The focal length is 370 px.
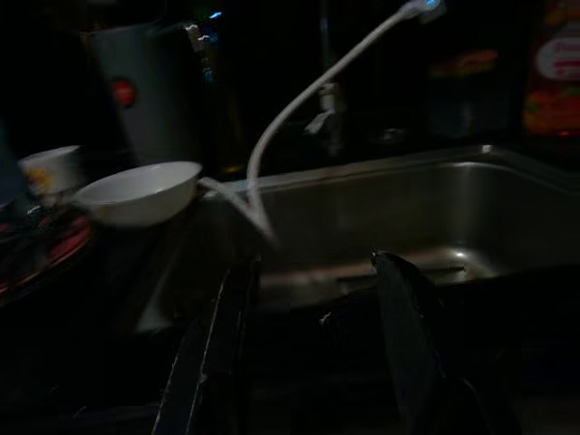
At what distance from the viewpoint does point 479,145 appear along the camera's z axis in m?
0.646

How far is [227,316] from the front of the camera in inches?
3.08

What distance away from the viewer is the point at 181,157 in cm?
60.6

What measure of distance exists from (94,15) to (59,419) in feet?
1.744

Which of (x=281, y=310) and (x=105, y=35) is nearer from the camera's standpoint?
(x=281, y=310)

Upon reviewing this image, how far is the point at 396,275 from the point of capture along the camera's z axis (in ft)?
0.305

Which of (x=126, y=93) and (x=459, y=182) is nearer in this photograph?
(x=126, y=93)

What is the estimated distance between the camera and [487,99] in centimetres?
64.1

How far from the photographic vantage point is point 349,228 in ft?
2.204

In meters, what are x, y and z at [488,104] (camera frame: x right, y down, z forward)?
(0.351, -0.188, 0.646)

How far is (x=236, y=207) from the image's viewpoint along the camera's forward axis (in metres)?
0.620

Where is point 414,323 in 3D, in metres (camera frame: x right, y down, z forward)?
(0.027, 0.024, 0.079)

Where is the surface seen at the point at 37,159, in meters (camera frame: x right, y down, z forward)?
(-0.402, -0.082, 0.582)

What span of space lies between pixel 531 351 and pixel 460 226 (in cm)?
49.4

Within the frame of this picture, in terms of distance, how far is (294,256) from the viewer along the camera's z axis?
67.7 centimetres

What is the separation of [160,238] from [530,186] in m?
0.522

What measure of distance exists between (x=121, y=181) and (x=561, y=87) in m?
0.670

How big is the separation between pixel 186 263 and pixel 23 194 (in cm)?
37.5

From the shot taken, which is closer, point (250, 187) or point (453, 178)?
point (250, 187)

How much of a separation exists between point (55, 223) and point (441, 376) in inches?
18.51

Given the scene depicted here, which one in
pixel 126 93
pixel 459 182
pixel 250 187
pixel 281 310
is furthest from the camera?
pixel 459 182

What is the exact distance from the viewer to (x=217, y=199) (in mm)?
628

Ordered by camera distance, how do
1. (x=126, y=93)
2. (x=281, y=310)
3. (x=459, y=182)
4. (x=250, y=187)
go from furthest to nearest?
(x=459, y=182), (x=126, y=93), (x=250, y=187), (x=281, y=310)
